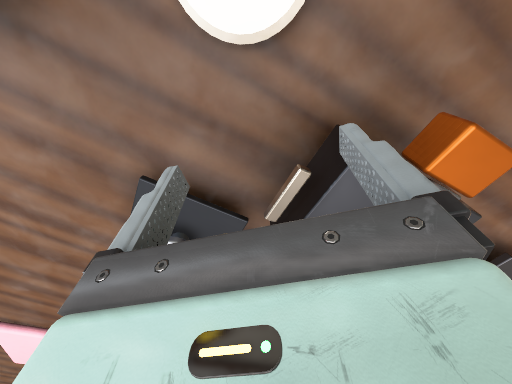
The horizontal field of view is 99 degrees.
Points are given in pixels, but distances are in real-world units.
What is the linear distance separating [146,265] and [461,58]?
263 mm

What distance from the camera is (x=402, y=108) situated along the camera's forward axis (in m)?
0.199

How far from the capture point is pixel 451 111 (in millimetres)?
199

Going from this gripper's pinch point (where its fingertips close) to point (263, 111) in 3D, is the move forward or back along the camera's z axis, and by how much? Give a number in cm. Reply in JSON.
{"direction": "forward", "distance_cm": 5.2}

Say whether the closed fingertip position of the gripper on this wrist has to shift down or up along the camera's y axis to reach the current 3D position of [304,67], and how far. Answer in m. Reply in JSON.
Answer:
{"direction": "up", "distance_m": 0.081}

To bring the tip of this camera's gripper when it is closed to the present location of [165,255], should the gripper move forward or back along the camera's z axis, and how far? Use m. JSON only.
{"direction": "back", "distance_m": 0.082}

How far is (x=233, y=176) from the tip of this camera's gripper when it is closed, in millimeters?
95

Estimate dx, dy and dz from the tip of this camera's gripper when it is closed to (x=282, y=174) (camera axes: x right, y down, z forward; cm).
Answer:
(2.8, 0.4, 8.8)

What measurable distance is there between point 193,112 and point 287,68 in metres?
0.093

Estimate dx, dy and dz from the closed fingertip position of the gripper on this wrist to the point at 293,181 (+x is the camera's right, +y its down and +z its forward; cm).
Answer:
(2.7, 1.5, 1.1)

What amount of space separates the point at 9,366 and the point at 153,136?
82.6 cm

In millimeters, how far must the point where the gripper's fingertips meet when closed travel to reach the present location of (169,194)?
62

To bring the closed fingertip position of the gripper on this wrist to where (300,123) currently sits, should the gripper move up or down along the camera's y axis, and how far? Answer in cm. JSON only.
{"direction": "up", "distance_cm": 4.3}

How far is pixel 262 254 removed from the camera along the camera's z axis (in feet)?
0.197

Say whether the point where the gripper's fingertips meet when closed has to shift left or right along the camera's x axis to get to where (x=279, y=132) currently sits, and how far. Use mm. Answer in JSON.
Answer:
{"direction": "right", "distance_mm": 22}

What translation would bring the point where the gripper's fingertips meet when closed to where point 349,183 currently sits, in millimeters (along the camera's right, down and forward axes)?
(65, 17, 2)

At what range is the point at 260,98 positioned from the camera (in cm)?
19.7

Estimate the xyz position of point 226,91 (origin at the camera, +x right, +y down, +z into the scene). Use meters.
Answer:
(-0.026, -0.090, 0.194)

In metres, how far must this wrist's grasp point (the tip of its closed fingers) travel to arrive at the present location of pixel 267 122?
0.073

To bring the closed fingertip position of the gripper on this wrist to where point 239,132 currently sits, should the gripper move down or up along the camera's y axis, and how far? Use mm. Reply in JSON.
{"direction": "up", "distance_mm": 36}
